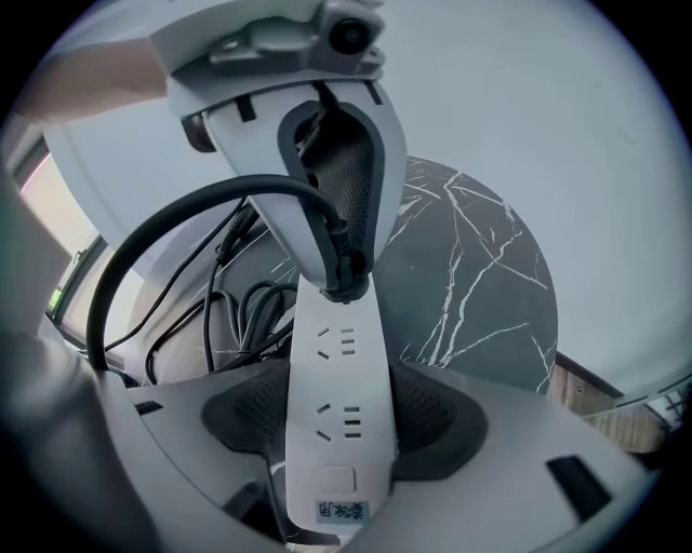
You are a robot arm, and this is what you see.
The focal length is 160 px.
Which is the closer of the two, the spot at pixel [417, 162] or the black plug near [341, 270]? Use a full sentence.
Weighing the spot at pixel [417, 162] against the black plug near [341, 270] for camera distance, the nearer is the black plug near [341, 270].
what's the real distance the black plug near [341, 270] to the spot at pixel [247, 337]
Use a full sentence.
The distance separating the black plug near [341, 270] and the spot at pixel [247, 337] is roughly 9.7 centimetres.
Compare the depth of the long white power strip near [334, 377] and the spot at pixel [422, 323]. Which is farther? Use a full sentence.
Seen from the camera, of the long white power strip near [334, 377] and the spot at pixel [422, 323] the further one is the spot at pixel [422, 323].
